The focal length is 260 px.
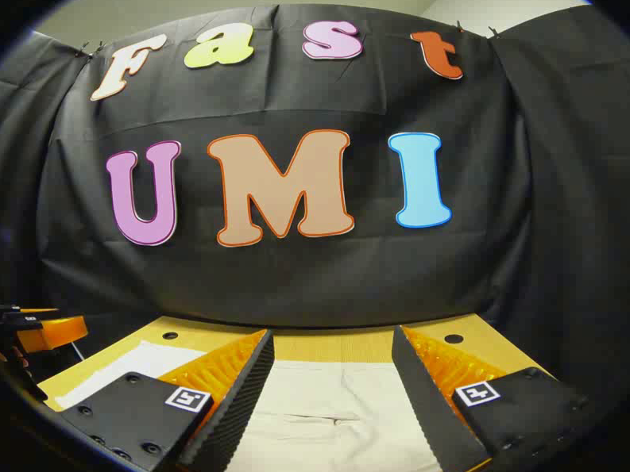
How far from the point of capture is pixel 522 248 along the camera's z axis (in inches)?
26.28

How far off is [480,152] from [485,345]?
65.1 centimetres

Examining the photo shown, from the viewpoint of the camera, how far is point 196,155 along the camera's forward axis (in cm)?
58.5

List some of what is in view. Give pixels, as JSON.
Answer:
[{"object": "trousers", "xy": [329, 424]}]

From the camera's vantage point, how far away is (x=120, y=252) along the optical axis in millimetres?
585

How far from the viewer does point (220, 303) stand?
26.61 inches

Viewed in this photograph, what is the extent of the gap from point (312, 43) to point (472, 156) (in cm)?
67.8

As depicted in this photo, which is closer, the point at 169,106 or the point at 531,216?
the point at 169,106

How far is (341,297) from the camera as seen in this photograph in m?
0.67

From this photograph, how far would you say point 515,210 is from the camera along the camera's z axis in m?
0.65

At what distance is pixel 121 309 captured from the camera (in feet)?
2.08

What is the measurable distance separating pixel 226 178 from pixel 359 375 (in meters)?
0.61

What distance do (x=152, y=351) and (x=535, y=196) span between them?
131.4 centimetres

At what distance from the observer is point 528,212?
2.188ft

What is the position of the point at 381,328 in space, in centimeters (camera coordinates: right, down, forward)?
(19.7, 31.8, 70.9)

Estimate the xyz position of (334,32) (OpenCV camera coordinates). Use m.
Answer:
(0.053, -0.806, 0.615)
